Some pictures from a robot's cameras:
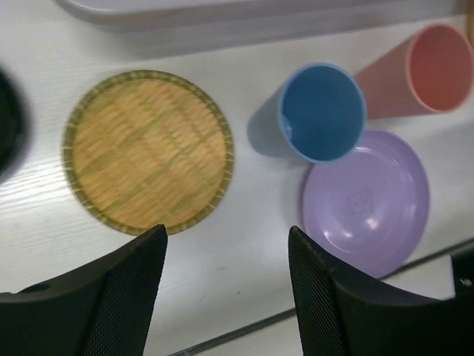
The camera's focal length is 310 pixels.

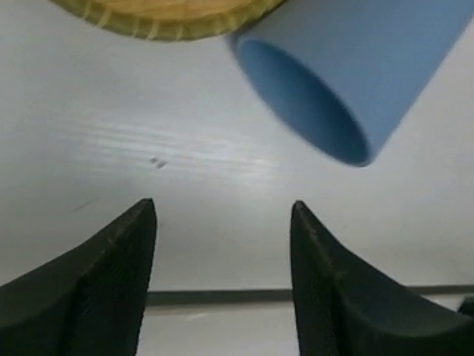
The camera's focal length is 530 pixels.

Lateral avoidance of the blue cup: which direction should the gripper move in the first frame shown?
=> left
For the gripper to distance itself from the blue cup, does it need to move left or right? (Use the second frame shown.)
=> left
